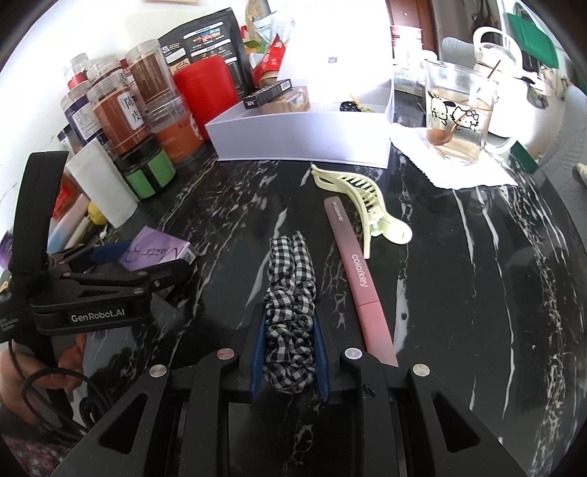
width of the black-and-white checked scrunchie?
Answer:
2.2 centimeters
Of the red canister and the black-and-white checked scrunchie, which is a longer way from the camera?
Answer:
The red canister
